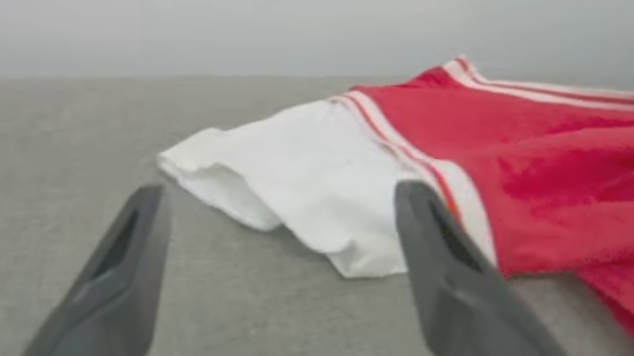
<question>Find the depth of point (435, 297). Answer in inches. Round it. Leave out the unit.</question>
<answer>3</answer>
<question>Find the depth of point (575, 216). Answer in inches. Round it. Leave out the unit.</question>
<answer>10</answer>
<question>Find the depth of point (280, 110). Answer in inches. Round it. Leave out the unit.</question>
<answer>13</answer>
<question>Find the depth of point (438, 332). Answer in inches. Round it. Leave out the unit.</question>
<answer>3</answer>
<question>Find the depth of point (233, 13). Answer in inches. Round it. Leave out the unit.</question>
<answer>19</answer>
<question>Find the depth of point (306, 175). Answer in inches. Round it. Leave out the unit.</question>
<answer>10</answer>
